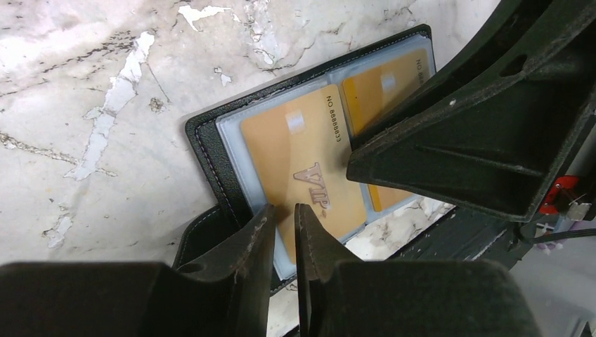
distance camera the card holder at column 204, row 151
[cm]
About 13.0 centimeters
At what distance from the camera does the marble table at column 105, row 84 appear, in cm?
About 10.9 centimeters
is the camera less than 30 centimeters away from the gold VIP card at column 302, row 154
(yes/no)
Yes
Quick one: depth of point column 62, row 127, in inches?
About 4.1 inches
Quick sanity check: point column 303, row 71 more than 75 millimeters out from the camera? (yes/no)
Yes
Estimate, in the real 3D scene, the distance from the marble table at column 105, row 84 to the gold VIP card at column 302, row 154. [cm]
About 8.7 centimeters
